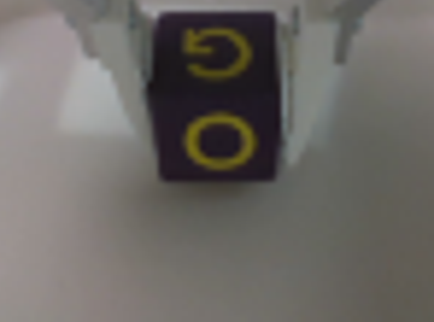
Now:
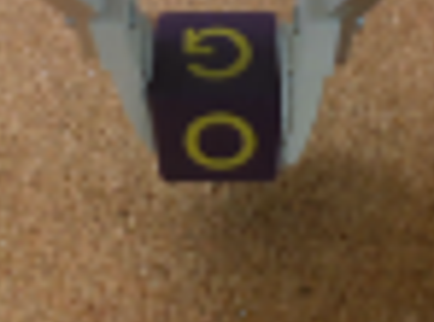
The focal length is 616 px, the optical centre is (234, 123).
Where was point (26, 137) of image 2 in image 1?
out of view
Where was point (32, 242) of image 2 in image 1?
out of view
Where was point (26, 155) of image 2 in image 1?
out of view
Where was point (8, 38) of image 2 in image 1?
out of view
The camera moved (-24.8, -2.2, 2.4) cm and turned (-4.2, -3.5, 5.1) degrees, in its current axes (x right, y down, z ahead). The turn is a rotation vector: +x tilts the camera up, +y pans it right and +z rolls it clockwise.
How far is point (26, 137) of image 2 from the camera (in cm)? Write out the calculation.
Same point in image 1: out of view, so can't triangulate
Estimated depth: about 25.5 cm
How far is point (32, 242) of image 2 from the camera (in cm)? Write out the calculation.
Same point in image 1: out of view, so can't triangulate
Estimated depth: about 22.3 cm
